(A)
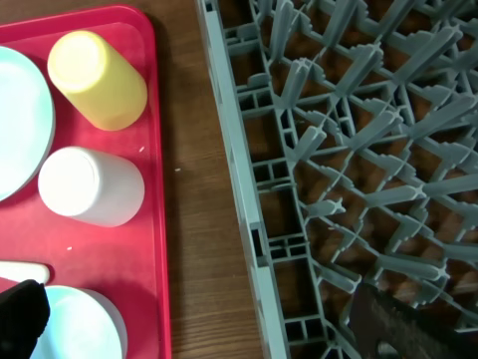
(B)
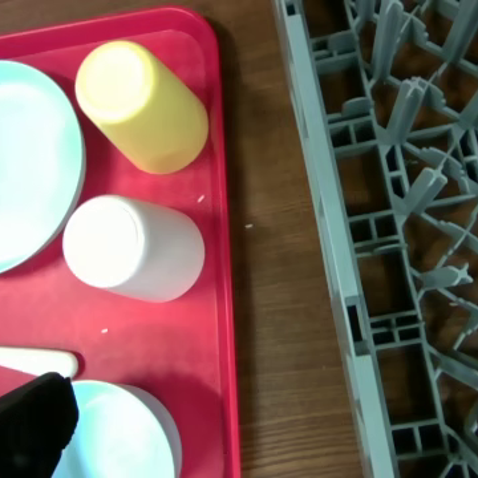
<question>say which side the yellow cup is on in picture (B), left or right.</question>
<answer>Left.</answer>
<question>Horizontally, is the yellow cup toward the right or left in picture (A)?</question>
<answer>Left.</answer>
